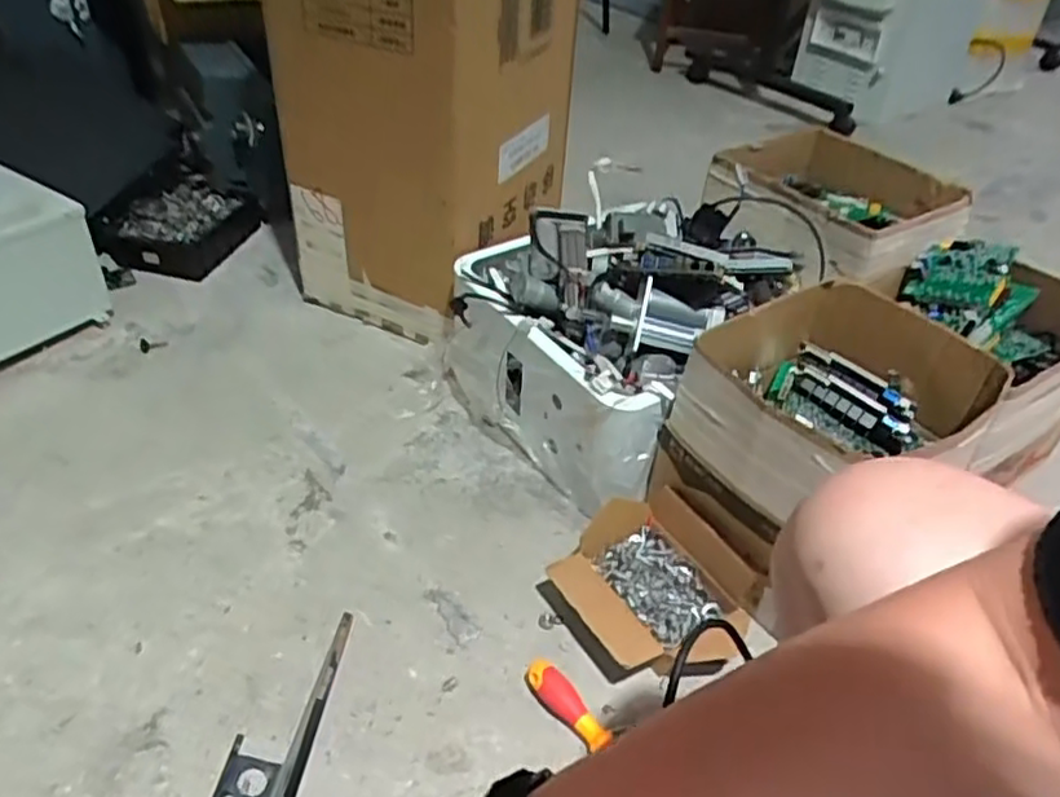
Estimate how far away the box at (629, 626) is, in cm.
90.7
